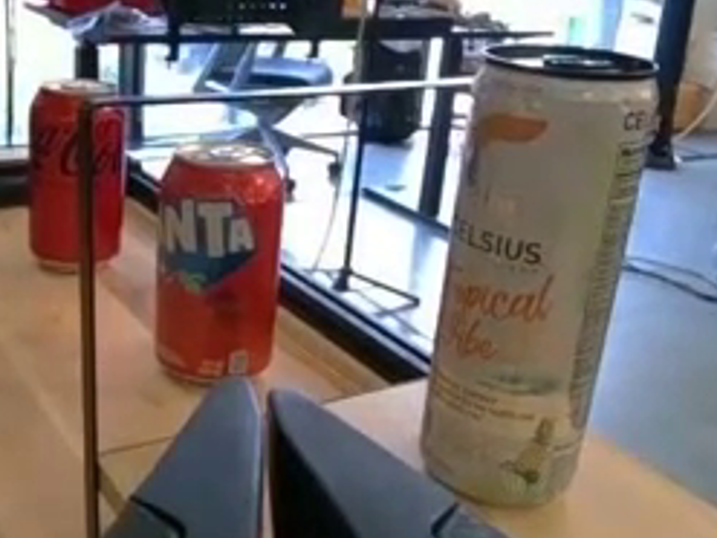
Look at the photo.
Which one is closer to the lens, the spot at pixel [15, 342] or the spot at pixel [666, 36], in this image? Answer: the spot at pixel [15, 342]
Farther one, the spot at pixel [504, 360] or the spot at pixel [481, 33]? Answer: the spot at pixel [481, 33]
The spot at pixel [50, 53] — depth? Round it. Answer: 3.0 m
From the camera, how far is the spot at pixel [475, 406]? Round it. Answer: 0.3 m
